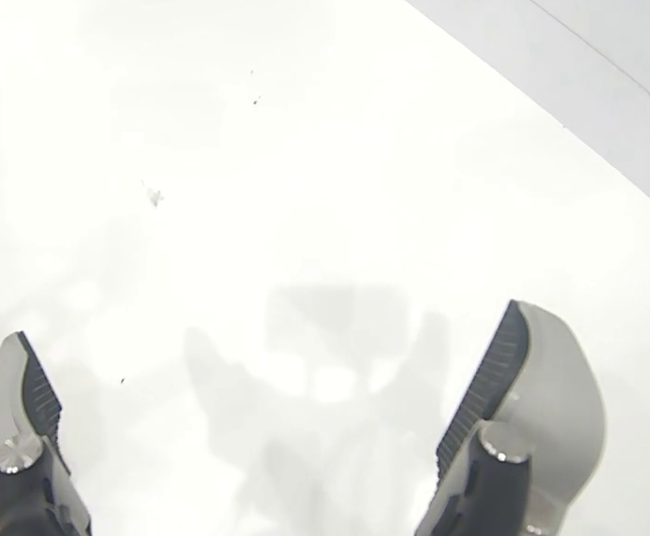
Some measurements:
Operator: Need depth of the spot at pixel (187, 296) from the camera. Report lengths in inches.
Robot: 9.0 inches, roughly.
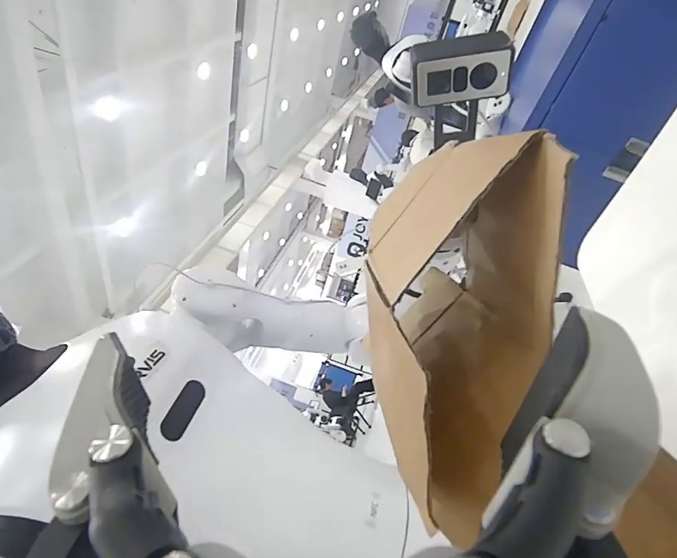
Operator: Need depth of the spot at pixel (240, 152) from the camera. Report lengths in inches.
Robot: 234.0 inches, roughly.
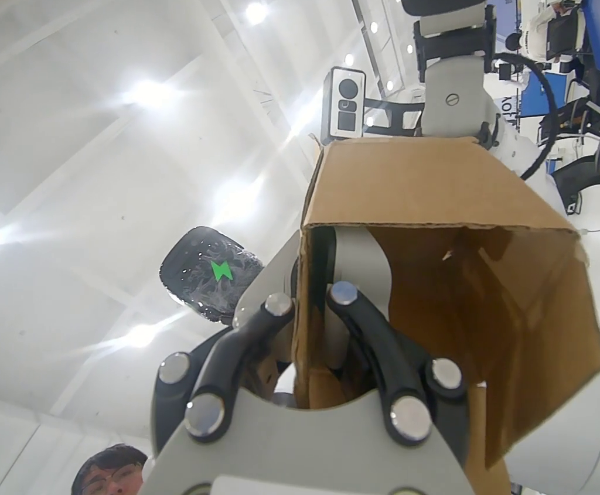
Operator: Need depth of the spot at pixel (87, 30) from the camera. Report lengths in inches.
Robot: 98.7 inches, roughly.
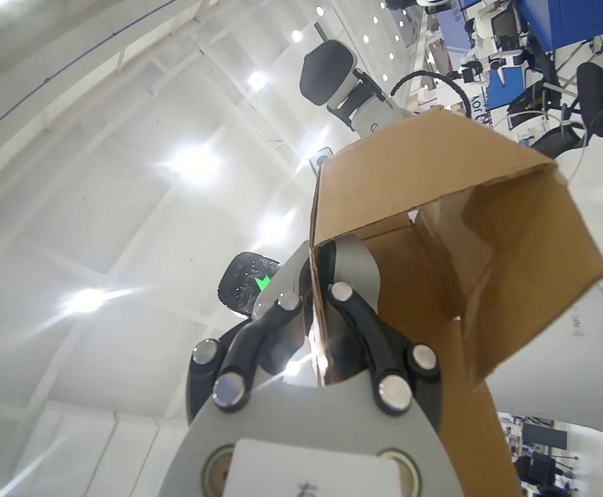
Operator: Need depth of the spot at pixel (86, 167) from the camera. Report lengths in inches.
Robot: 101.8 inches, roughly.
